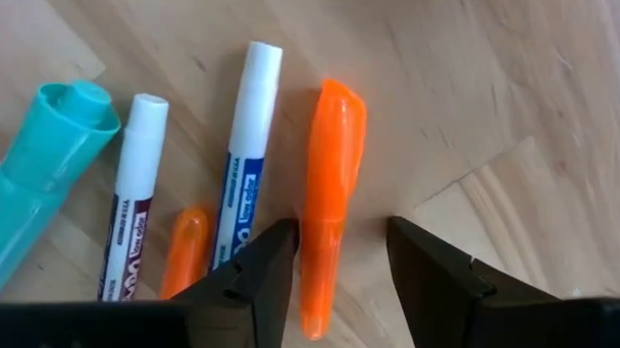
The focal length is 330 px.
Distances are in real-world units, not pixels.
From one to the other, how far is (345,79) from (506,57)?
0.045 m

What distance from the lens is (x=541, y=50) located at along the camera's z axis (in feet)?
0.294

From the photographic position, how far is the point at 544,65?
0.091 metres

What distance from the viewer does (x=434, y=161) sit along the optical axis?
100 mm

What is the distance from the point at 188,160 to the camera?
0.095 metres

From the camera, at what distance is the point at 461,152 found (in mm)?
99

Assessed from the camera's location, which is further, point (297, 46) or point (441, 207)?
point (441, 207)

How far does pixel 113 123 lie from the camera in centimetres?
8.6

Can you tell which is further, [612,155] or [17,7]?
[612,155]

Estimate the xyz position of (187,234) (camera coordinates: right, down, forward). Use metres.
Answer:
(-0.036, 0.018, 0.098)

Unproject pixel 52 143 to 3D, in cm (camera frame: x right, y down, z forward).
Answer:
(-6.1, -0.7, 7.8)

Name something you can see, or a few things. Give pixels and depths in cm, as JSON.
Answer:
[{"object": "white-capped neighbour", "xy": [247, 142], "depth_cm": 8.6}, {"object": "orange marker", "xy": [327, 193], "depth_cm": 9.1}]

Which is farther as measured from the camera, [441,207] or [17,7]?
[441,207]

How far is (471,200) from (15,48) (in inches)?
5.22

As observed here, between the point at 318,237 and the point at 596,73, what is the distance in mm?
92

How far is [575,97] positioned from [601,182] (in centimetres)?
3.3

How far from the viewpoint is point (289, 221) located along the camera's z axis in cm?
10.2

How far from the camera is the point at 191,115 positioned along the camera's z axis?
0.090 m
